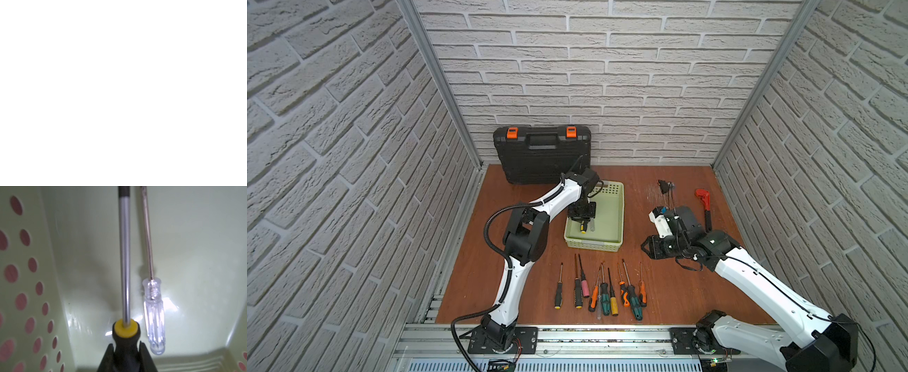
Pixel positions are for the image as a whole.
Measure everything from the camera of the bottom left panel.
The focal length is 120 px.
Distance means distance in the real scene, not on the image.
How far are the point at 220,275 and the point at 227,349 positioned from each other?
10.5 cm

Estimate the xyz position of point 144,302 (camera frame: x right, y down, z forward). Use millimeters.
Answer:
(21, 22, 119)

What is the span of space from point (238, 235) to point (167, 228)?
6.8cm

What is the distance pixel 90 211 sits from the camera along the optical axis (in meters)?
0.089

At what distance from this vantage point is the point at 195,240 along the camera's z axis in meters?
0.102

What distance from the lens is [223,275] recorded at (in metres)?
0.116

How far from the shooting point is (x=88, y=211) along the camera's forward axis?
0.089 m

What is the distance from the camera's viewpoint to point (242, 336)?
0.132m

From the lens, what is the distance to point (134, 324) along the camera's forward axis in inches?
3.18

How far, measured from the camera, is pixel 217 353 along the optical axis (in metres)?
0.155

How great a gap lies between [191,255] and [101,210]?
0.086 metres

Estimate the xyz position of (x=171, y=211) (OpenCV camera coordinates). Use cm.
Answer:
(3.8, -5.0, 9.3)

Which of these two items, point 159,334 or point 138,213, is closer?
point 138,213

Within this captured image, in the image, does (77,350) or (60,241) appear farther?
(77,350)

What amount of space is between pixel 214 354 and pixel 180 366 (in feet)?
0.156

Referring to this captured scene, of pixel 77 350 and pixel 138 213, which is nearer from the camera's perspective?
pixel 138 213

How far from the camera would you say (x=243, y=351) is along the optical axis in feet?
0.430
